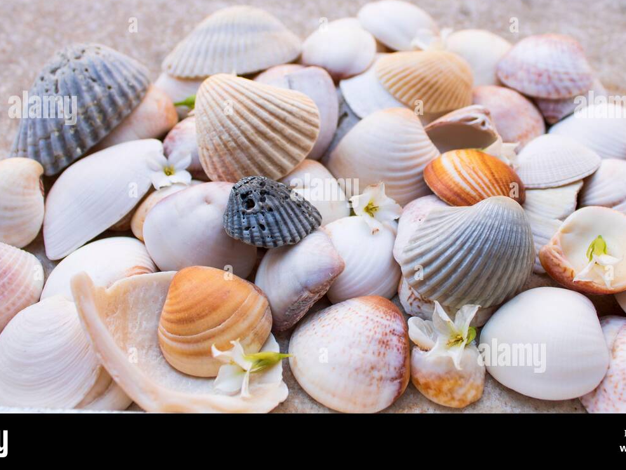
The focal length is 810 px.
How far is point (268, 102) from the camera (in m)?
0.246
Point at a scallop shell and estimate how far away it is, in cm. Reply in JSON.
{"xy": [48, 362], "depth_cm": 21.5}
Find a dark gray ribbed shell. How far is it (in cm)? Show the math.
Location: (94, 100)
Opposite edges: (30, 157), (124, 55)
Span in pixels = √((124 − 30)² + (157 − 55)²) = 139 px
Actual span ≈ 4.5 cm
Depth = focal length × actual span / span in pixels = 810 × 4.5 / 139 = 26.2 cm
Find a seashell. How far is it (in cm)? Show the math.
Location: (139, 341)
Opposite edges: (73, 293), (267, 411)
Span in pixels = √((267 − 73)² + (411 − 293)²) = 227 px
Actual span ≈ 6.0 cm
Depth = focal length × actual span / span in pixels = 810 × 6.0 / 227 = 21.4 cm
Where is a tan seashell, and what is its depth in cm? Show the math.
Location: (252, 128)
Opposite edges: (195, 123), (318, 133)
Span in pixels = √((318 − 195)² + (133 − 123)²) = 123 px
Actual span ≈ 3.7 cm
Depth = focal length × actual span / span in pixels = 810 × 3.7 / 123 = 24.4 cm
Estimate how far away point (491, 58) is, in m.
0.308
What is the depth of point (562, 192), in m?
0.250
